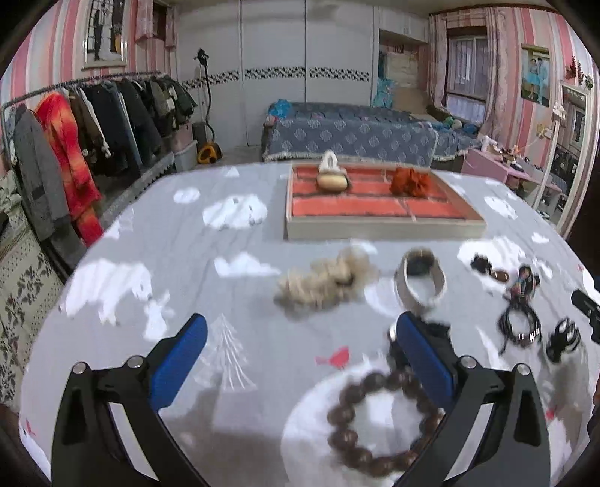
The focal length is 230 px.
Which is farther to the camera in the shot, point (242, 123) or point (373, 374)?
point (242, 123)

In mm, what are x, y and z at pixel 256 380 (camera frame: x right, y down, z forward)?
(-37, 114, 169)

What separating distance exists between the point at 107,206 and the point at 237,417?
1.735m

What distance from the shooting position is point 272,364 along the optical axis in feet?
0.596

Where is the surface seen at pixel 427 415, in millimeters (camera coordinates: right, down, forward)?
(106, 141, 131)

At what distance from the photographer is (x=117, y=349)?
0.171 m

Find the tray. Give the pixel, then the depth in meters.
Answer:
[383, 229], 0.303 meters

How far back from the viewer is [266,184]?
1.507 ft

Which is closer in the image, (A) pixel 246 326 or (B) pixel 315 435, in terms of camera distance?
(B) pixel 315 435

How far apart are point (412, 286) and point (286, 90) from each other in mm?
3537

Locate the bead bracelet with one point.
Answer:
(379, 420)

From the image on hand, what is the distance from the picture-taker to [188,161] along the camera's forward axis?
2592 mm

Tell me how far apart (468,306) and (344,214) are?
0.234 meters

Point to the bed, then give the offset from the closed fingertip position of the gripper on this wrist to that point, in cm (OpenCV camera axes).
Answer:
(113, 232), offset (-34.3, -5.9, 19.0)

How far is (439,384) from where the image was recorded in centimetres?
6.1

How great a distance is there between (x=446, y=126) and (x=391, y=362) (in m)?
3.376

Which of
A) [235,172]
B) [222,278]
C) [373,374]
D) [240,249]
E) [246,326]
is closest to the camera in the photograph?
[373,374]

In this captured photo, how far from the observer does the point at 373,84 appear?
2.814 m

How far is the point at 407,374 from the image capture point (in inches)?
6.02

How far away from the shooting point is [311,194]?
0.424m
